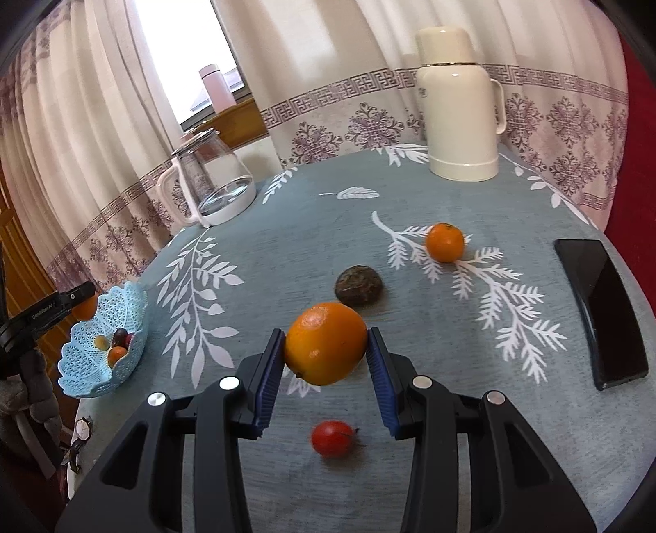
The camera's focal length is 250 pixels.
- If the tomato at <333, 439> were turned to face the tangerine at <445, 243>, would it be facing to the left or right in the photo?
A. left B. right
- B.
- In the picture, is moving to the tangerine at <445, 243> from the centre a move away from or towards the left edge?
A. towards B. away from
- B.
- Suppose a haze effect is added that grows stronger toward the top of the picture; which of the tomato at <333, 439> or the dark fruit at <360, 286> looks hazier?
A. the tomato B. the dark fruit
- B.
